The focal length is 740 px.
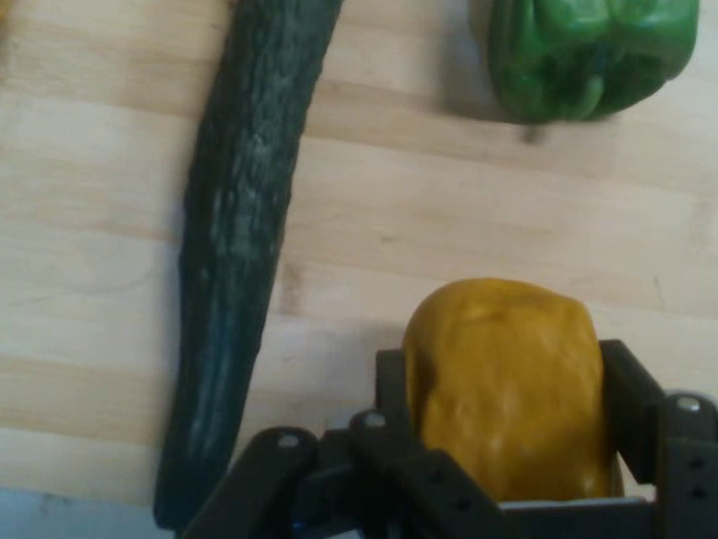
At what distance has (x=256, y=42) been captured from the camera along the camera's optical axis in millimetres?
254

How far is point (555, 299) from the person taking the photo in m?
0.18

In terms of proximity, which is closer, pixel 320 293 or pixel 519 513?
pixel 519 513

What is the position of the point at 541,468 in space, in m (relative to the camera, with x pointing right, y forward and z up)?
(0.037, 0.150, -0.040)

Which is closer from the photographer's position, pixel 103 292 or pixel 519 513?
pixel 519 513

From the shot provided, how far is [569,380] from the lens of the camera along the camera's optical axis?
0.527 feet

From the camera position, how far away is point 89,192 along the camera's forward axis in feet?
0.90

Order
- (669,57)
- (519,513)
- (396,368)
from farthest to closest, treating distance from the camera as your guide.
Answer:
(669,57) > (396,368) > (519,513)

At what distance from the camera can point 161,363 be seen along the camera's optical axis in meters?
0.27

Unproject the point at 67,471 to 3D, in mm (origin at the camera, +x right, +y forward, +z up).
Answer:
(-99, 257, -69)

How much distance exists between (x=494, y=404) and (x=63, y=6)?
0.749 feet

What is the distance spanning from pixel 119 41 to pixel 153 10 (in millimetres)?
18

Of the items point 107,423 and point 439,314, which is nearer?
point 439,314

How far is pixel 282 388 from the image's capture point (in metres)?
0.27

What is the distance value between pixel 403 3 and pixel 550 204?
9.8cm

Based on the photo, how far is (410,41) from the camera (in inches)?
11.50

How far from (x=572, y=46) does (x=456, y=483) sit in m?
0.18

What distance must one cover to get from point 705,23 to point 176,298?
23.7 centimetres

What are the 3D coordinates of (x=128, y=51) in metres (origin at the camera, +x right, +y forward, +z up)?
(-0.087, 0.283, 0.083)

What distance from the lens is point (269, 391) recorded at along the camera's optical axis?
26.6 centimetres

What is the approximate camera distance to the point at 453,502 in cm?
10.3

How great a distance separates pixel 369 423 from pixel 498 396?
0.03m

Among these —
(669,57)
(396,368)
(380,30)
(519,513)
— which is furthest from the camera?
(380,30)
